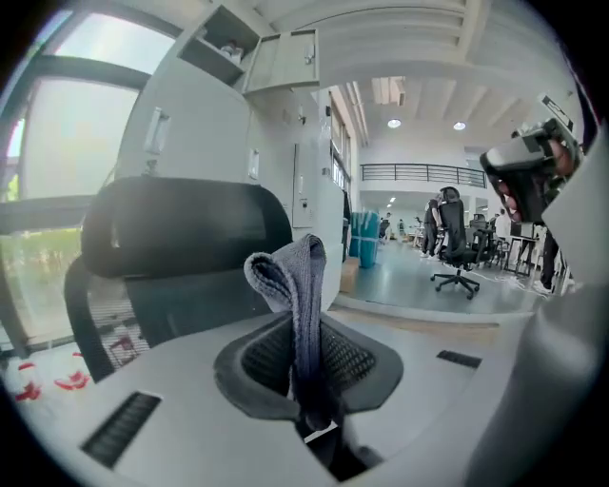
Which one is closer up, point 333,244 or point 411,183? point 333,244
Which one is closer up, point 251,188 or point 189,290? point 189,290
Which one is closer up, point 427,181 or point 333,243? point 333,243
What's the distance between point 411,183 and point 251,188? 748 cm
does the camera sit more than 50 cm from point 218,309 no
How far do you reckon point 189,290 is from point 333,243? 109 cm
